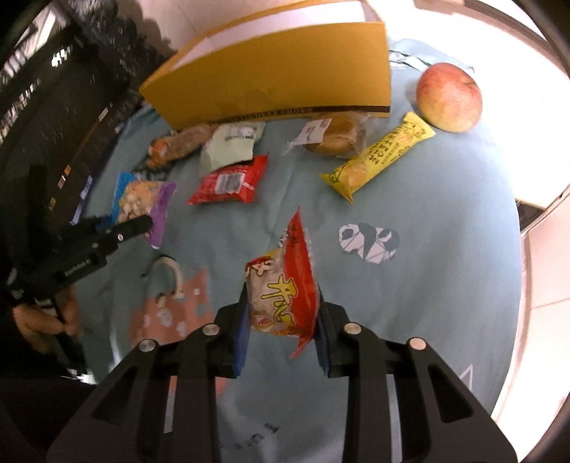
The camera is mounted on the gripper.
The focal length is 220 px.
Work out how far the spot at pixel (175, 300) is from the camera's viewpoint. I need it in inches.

8.0 in.

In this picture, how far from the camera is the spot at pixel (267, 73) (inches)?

7.3 in.

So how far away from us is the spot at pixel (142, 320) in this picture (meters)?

0.206 m.

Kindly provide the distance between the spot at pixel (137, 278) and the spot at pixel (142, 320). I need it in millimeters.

57 mm.

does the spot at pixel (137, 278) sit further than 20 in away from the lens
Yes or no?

No.

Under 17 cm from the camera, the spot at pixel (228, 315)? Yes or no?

Yes.

